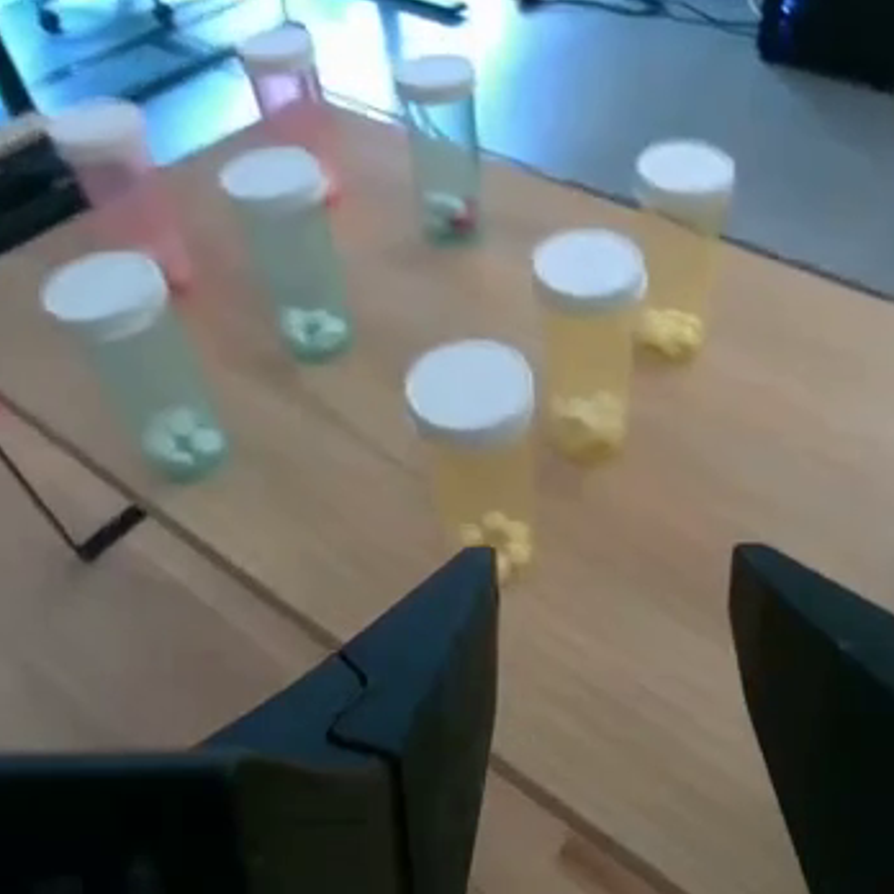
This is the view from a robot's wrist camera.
Which way should I jog the tool to line it up with the white cap at (471, 394), left or right?
From what I can see, left.
What is the fingertip distance to the pink bottle at (96, 129)? A rough figure will do.
23 cm in a straight line.
Along the approach axis only, how far from the fingertips to the white cap at (471, 394)? A rough figure will do.
7 cm or so.
